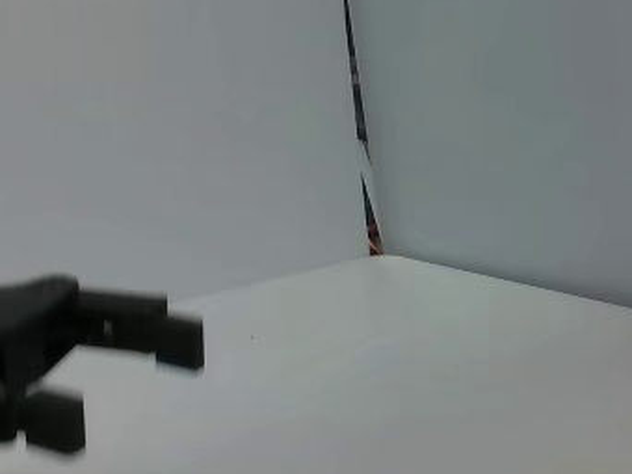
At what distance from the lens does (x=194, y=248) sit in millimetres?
908

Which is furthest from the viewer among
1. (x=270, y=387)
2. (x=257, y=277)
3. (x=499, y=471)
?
(x=257, y=277)

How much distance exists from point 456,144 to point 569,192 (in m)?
0.122

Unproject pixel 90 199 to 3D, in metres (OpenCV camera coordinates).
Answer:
(-0.173, -0.029, 0.860)

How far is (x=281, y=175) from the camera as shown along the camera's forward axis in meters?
0.935

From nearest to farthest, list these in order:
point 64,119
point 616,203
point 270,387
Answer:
point 270,387
point 616,203
point 64,119

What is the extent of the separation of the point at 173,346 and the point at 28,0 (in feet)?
1.479

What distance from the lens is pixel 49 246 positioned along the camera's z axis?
2.792ft

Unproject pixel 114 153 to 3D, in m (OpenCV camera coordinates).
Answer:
(-0.156, -0.065, 0.862)

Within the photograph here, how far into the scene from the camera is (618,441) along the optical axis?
1.752 feet

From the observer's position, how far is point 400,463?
534 mm

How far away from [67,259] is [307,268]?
0.210 m

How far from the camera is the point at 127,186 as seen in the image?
0.872 meters

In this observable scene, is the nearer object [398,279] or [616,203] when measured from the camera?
[616,203]

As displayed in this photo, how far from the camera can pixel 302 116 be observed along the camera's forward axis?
0.935 meters

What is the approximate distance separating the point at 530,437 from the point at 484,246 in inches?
12.99

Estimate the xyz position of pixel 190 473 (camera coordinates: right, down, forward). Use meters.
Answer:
(-0.061, 0.114, 0.552)

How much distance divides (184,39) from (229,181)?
0.396 feet

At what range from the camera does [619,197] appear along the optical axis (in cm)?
73.1

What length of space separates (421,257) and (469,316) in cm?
18.4

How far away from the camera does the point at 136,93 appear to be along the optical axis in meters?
0.862

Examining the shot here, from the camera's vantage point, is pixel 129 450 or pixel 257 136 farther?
pixel 257 136
